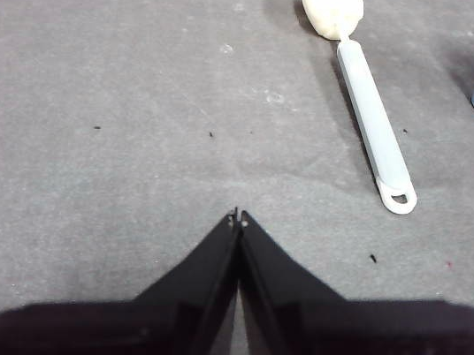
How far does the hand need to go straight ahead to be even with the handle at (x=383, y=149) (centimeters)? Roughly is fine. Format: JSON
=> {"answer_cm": 13}
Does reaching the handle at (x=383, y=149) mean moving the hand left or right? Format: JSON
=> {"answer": "right"}
